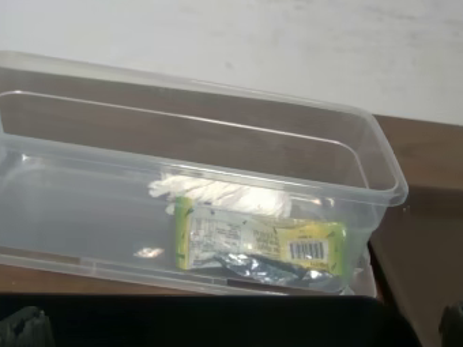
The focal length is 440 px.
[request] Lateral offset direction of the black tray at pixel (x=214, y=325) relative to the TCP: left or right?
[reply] Left for the black tray at pixel (x=214, y=325).
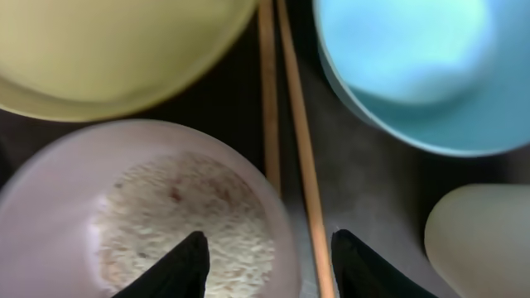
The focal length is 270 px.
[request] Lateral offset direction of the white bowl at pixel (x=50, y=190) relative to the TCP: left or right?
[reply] Left for the white bowl at pixel (x=50, y=190).
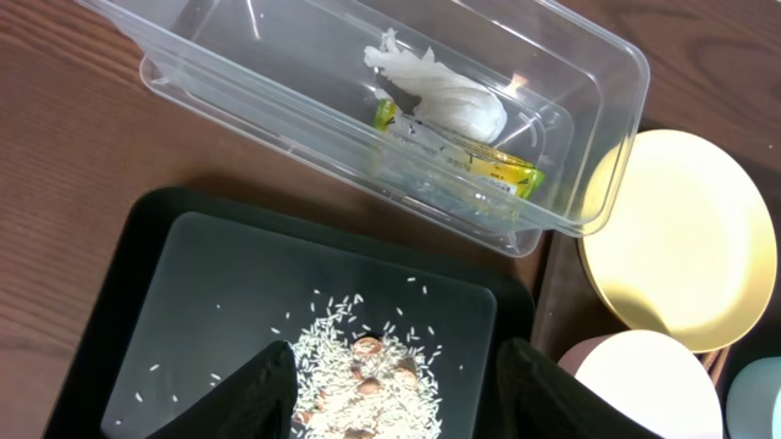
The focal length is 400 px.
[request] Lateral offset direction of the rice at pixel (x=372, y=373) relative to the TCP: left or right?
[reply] Left for the rice at pixel (x=372, y=373).
